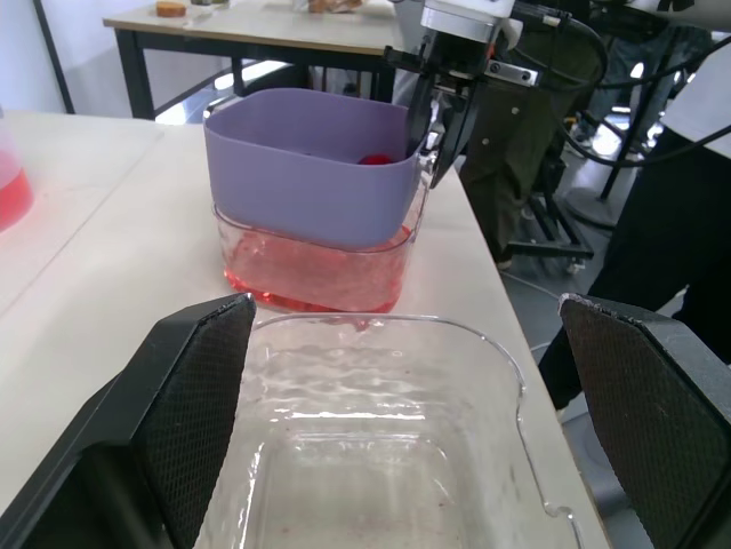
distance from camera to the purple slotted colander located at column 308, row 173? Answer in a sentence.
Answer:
The distance between the lens and the purple slotted colander located at column 308, row 173 is 0.276m.
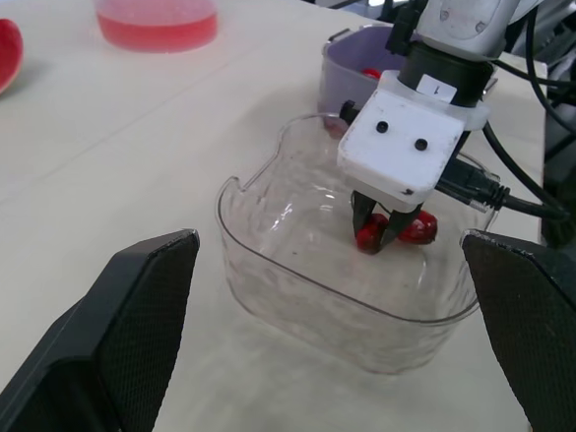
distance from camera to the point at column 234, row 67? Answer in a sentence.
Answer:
The distance between the lens and the point at column 234, row 67 is 0.496m.
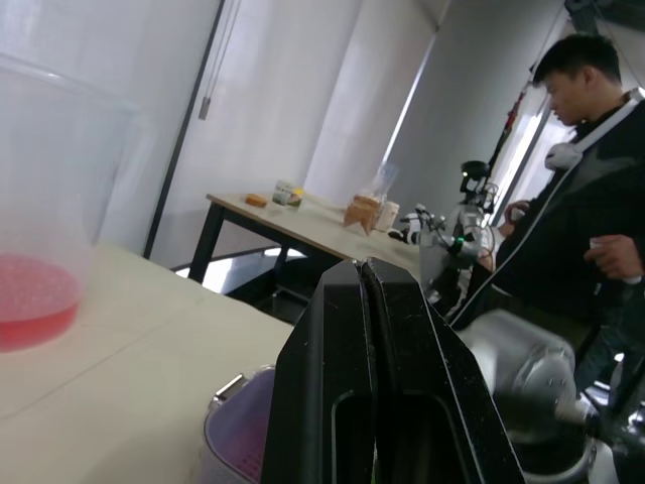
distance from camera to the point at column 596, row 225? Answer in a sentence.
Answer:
The distance between the lens and the point at column 596, row 225 is 0.906m.
